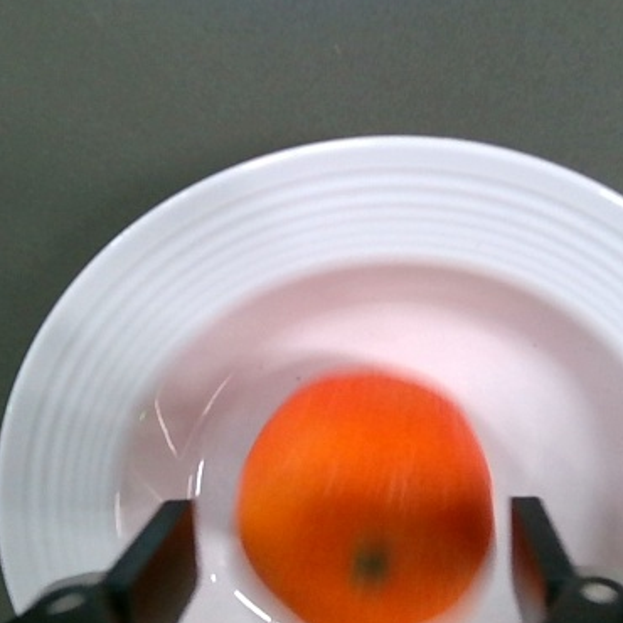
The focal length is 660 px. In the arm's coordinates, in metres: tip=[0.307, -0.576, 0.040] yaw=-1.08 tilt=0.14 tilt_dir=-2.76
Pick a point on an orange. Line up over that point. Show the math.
Orange: at (366, 505)
Going straight down, the gripper lands at: (354, 550)
Offset right in the picture ≈ 0.004 m
Offset up in the picture ≈ 0.020 m
Picture right, in the arm's axes = (cos(yaw), sin(yaw)) = (cos(-1.08), sin(-1.08)) = (0.471, -0.882)
Picture up, in the arm's axes = (-sin(yaw), cos(yaw)) = (0.882, 0.471)
Move = offset right * picture right + offset up * picture up = 0.004 * (0.471, -0.882) + 0.020 * (0.882, 0.471) = (0.020, 0.006) m
Target = tip + move = (0.307, -0.576) + (0.020, 0.006) = (0.327, -0.570) m
Length of the move = sqrt(0.020^2 + 0.006^2) = 0.021 m
Lined up before moving (within 0.02 m)? 0.021 >= 0.02, so no
